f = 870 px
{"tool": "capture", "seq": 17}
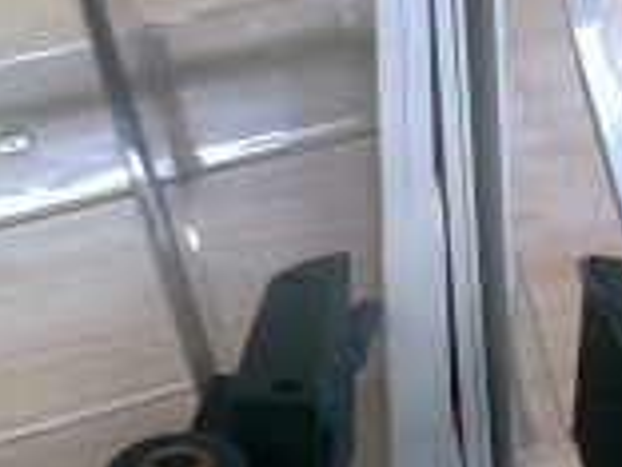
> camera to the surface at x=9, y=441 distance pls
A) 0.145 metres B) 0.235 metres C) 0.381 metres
B) 0.235 metres
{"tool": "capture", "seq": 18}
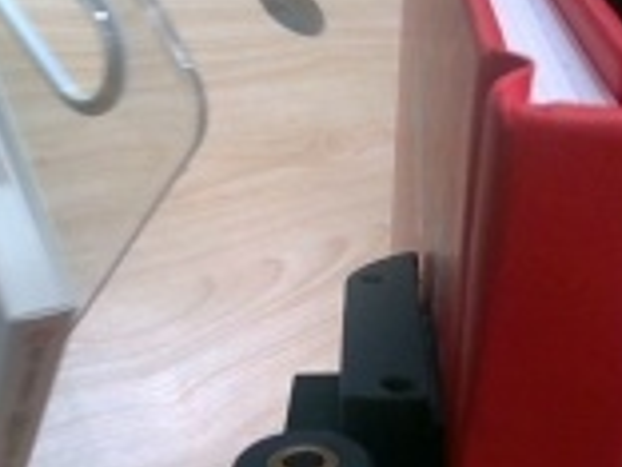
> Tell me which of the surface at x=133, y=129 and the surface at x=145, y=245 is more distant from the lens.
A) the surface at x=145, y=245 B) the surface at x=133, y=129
A) the surface at x=145, y=245
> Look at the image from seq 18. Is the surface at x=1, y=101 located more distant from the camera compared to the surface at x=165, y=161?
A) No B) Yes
A) No
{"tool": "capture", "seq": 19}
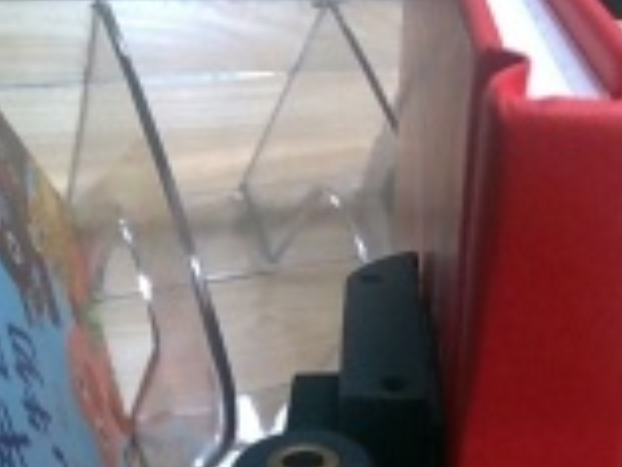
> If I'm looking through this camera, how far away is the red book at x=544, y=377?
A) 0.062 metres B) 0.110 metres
A) 0.062 metres
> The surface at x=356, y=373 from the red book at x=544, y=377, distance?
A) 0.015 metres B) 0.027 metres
B) 0.027 metres
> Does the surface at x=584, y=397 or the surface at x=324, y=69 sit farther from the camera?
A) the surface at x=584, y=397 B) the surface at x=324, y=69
B) the surface at x=324, y=69
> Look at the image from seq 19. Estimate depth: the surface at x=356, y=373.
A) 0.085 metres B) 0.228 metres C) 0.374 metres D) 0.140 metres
A) 0.085 metres
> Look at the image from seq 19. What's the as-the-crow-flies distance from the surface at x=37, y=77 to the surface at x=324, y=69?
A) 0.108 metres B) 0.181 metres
A) 0.108 metres
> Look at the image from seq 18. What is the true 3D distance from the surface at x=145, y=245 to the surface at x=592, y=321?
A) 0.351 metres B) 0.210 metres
A) 0.351 metres
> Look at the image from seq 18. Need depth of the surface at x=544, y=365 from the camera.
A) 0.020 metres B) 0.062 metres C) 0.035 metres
B) 0.062 metres
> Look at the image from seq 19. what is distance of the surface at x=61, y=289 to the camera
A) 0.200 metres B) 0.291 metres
B) 0.291 metres
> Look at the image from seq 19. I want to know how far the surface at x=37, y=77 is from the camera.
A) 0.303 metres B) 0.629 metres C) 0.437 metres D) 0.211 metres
A) 0.303 metres
